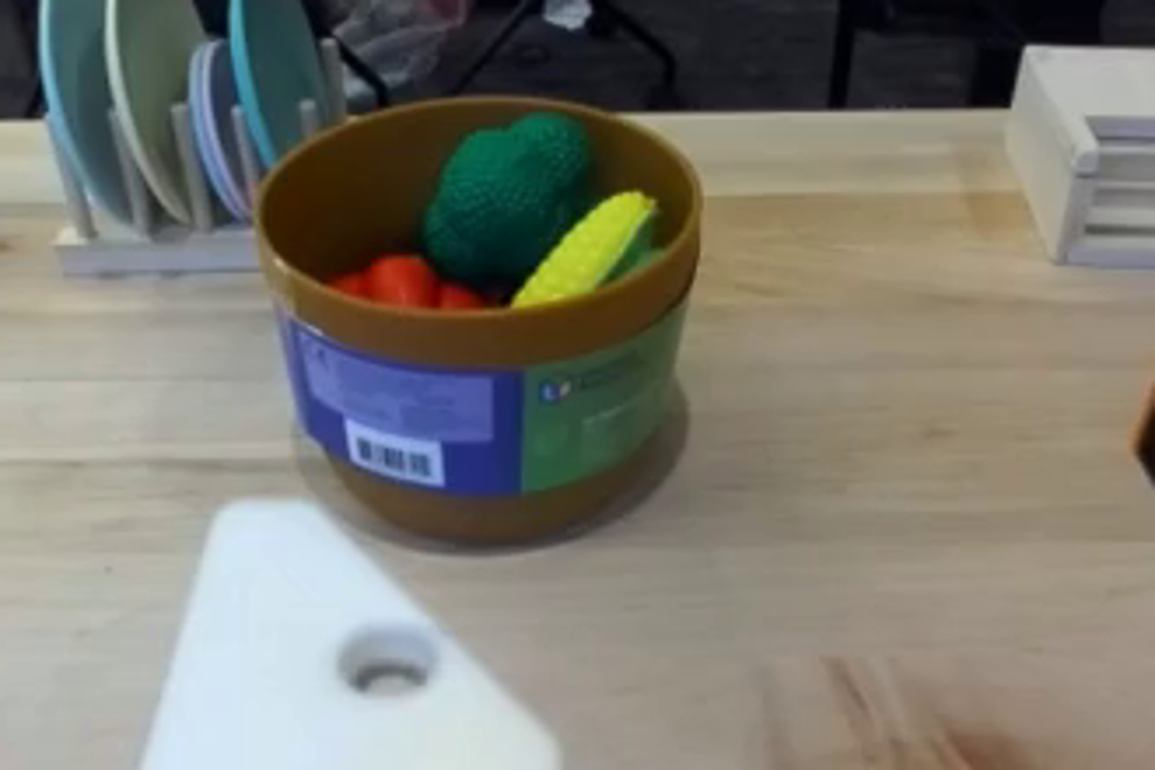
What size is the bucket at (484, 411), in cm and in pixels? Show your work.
True size ≈ 15.5 cm
Edge pixels: (479, 99), (479, 540)
Size in the image = 540 − 99 = 441 px
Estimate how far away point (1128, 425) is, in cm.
45.6
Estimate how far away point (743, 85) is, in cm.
276.9
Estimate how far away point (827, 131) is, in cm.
64.4
